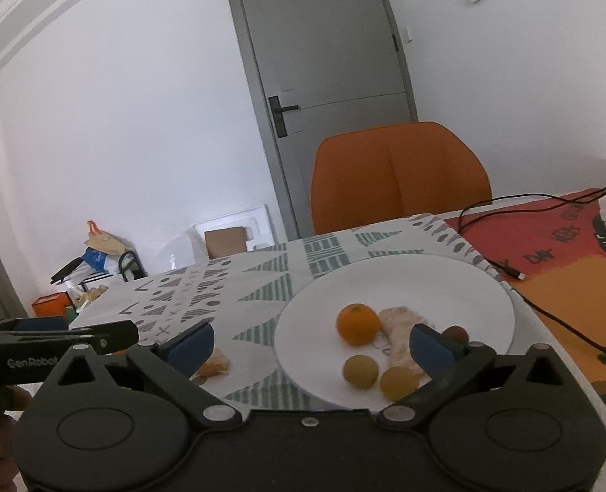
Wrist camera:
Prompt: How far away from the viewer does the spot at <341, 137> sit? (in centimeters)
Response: 76.4

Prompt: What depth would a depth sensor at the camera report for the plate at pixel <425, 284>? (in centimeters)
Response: 29.4

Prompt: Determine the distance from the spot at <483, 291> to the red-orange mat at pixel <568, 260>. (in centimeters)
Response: 18.8

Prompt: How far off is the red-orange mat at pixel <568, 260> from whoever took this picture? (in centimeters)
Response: 28.5

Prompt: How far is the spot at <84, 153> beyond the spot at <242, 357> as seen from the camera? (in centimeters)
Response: 127.5

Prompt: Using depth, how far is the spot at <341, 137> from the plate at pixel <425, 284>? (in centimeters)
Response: 57.1

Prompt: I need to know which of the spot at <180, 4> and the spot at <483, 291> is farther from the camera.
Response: spot at <180, 4>

